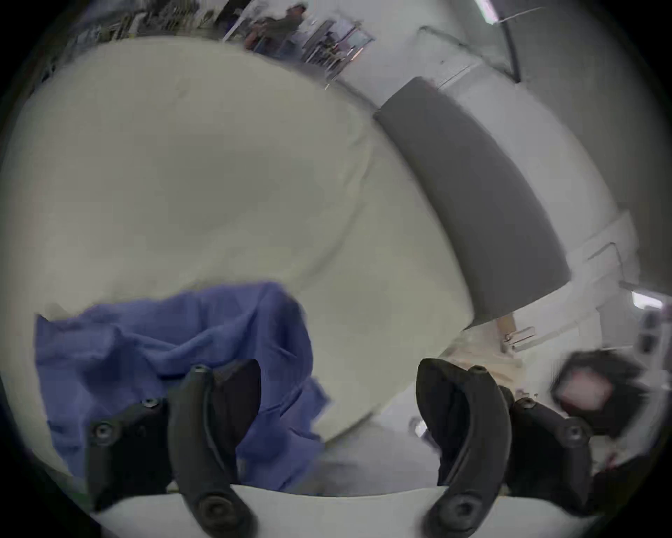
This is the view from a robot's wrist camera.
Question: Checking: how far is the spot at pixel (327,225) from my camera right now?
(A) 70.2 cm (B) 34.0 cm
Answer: B

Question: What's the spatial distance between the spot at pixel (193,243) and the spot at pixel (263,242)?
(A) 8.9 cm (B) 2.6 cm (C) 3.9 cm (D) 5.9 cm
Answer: A

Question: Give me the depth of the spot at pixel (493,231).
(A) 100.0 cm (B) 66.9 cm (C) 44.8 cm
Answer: B

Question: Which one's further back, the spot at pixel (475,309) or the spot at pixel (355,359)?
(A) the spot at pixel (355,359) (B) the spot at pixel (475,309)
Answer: B

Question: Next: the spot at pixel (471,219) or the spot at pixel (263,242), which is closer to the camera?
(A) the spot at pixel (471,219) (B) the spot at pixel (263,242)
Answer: B

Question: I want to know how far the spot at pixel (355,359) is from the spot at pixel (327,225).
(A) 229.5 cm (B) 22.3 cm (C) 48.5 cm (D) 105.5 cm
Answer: B

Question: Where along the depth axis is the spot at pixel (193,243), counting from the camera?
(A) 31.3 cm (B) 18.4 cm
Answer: B

